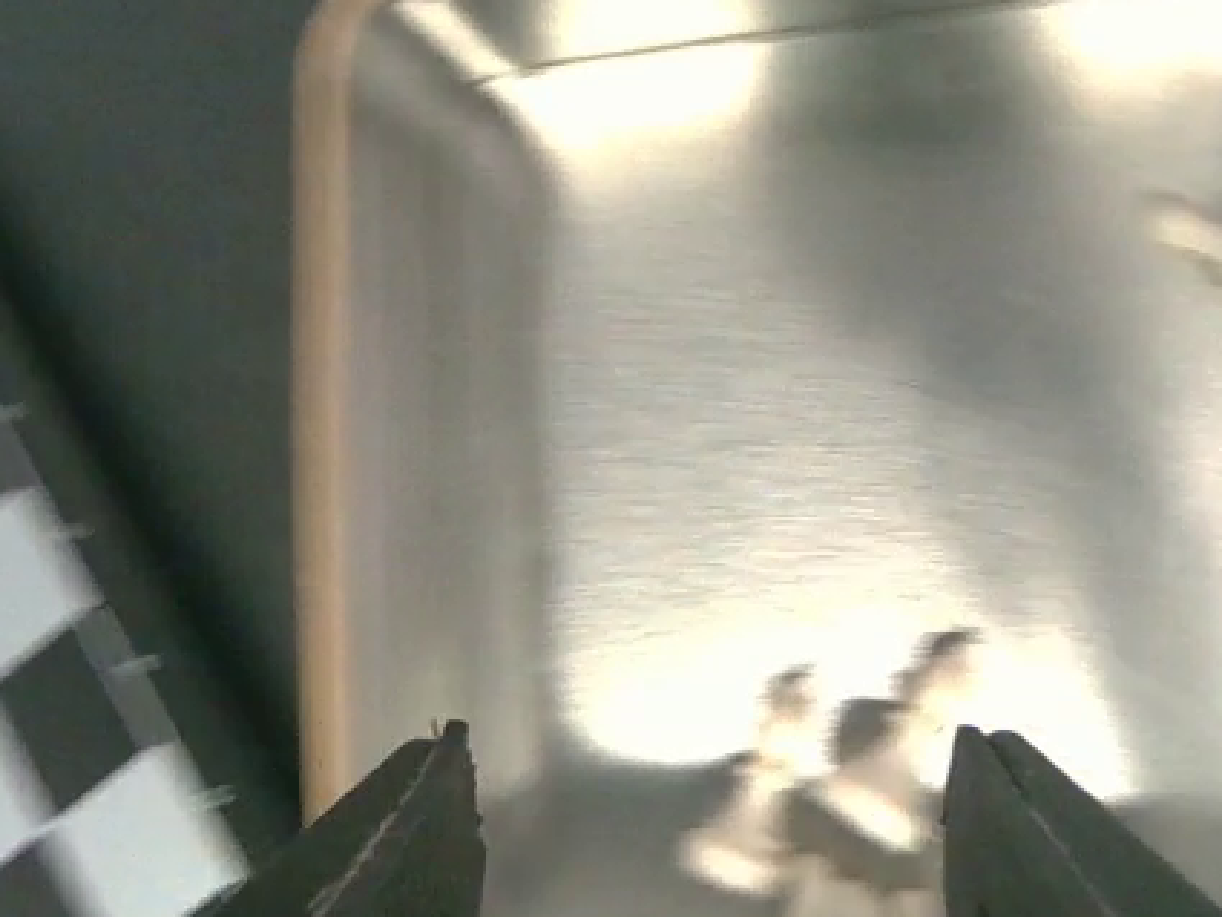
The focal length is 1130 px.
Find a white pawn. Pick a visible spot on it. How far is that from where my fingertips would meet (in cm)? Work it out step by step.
Where the fingertips would meet: at (711, 797), depth ≈ 9.6 cm
White pawn: at (731, 849), depth ≈ 19.9 cm
Ahead = object depth − fingertip depth = 19.9 − 9.6 = 10.3 cm
Right of the fingertips ≈ 0.7 cm
Down from the fingertips ≈ 4.6 cm
Distance = √(ahead² + right² + down²) = √(10.3² + 0.7² + 4.6²) = 11.3 cm
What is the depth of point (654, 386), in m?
0.226
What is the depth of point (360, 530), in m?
0.188
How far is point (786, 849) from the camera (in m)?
0.198
